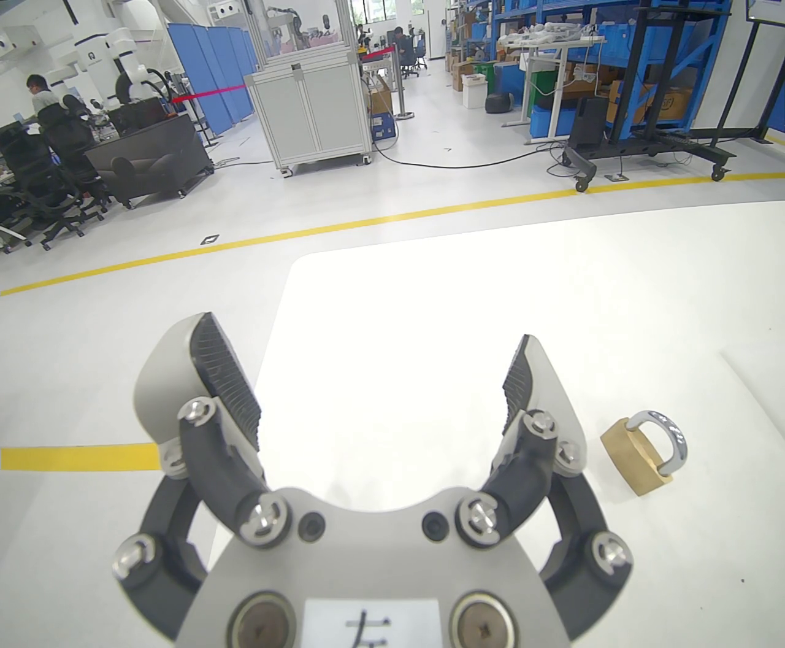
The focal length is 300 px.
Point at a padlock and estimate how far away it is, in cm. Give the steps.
Pixel: (643, 451)
Edge pixels: (629, 417), (668, 483)
Span in the image = √((668 - 629)² + (483 - 417)²) = 77 px
Actual span ≈ 4.7 cm
Depth = focal length × actual span / span in the image = 300 × 4.7 / 77 = 18.3 cm
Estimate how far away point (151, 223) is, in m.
2.940
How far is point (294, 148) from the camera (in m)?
2.966
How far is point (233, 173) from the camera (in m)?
3.658
